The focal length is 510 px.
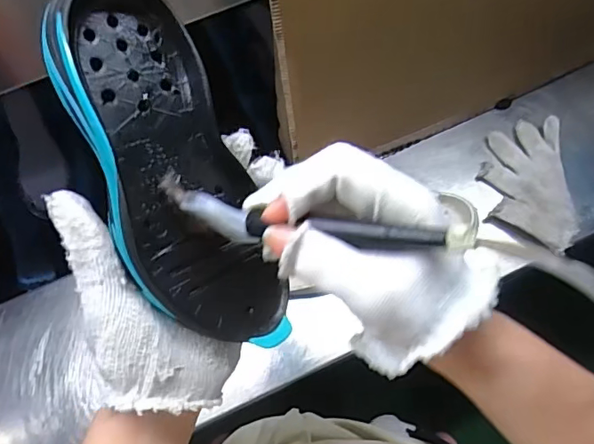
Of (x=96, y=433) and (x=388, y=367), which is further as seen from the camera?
(x=96, y=433)

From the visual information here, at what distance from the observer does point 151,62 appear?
27.9 centimetres

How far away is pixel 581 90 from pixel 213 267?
0.686 meters

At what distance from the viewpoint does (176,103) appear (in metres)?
0.285

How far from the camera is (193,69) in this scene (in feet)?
0.923

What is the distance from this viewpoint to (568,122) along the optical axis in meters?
0.720

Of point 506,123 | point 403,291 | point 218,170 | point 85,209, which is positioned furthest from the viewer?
point 506,123

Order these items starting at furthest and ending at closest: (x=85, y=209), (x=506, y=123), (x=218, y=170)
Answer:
1. (x=506, y=123)
2. (x=218, y=170)
3. (x=85, y=209)

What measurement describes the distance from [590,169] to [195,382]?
639 millimetres

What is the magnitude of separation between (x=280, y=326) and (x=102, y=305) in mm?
100

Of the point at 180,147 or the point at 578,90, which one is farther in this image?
the point at 578,90

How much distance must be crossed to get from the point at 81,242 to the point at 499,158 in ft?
1.930

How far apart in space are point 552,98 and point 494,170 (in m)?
0.156

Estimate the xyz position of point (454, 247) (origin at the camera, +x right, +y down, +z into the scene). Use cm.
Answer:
(6.7, 1.1, 21.7)

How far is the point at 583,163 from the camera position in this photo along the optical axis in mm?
706

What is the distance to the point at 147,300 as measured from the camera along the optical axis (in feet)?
0.916

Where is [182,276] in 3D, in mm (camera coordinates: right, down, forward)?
(-64, 31, 286)

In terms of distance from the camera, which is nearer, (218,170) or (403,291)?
(403,291)

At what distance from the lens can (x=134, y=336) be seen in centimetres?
27.0

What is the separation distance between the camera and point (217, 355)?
0.298 metres

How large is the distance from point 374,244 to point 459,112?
0.532 m

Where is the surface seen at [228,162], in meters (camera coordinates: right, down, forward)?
(-0.039, -0.034, 0.297)

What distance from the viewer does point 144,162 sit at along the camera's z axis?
0.275 meters
